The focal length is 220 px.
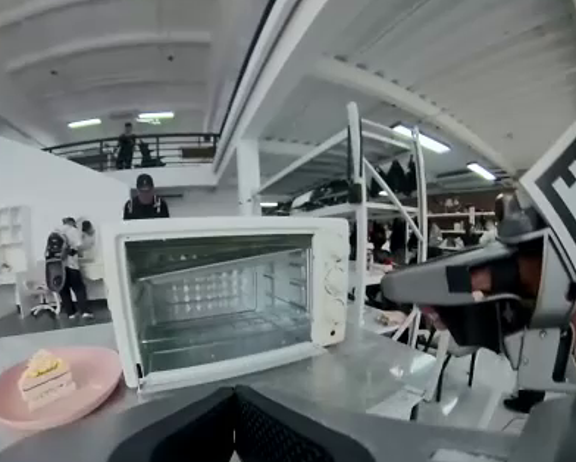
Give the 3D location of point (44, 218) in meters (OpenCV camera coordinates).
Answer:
(-3.825, -0.420, 2.320)

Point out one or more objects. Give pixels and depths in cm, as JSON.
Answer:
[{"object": "white toaster oven", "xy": [222, 300], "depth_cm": 53.9}, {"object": "pink plate", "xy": [94, 377], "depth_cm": 23.1}]

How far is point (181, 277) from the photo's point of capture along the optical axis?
1.041 feet

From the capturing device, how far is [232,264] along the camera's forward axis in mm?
357

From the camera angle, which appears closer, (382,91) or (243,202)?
(382,91)

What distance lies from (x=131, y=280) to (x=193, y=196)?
5465mm

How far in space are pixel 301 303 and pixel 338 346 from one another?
0.131 metres

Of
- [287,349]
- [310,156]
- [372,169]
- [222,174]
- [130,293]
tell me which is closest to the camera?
[130,293]

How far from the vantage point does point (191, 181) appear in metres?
4.875

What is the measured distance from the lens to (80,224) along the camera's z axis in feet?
8.632

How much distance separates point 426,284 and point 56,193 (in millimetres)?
4496

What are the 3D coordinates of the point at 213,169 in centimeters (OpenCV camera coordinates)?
(-168.3, -147.9, 504.9)

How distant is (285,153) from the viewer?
3836 mm

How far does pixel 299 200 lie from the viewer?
75.79 inches

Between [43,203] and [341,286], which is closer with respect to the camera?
[341,286]

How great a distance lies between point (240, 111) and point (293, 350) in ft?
9.903

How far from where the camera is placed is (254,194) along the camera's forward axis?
2931mm

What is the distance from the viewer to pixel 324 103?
271.5 cm
